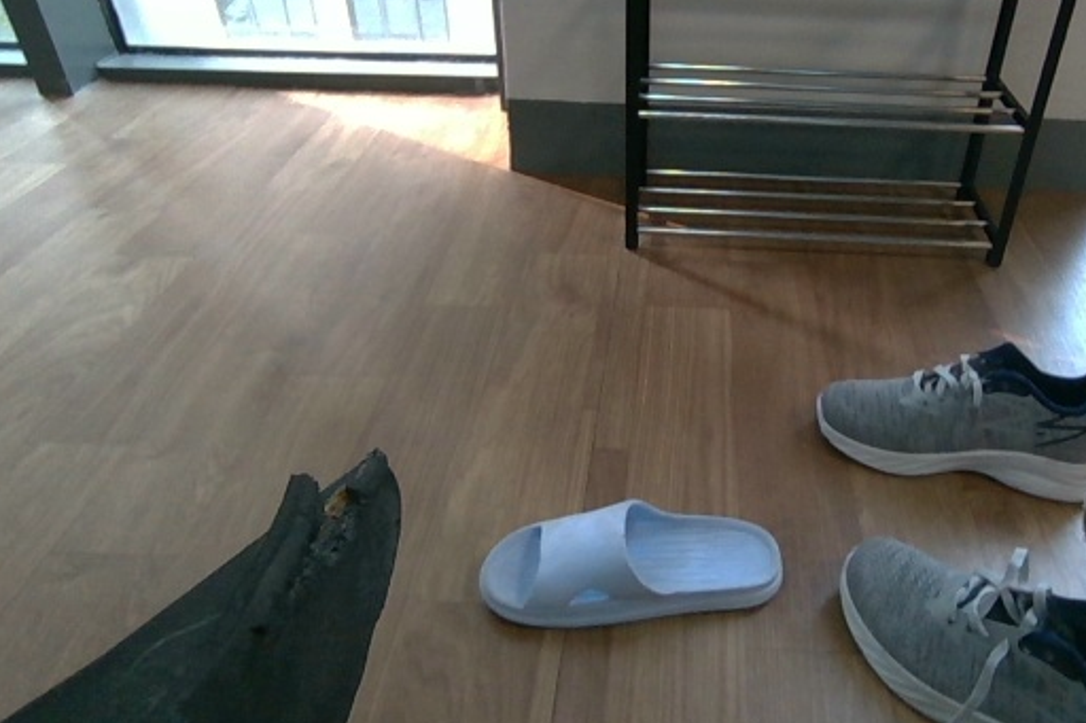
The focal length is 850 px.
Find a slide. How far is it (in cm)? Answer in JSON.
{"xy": [628, 560], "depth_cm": 62.5}
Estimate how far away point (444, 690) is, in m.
0.614
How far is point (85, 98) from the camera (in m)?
1.604
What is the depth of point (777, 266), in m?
1.090
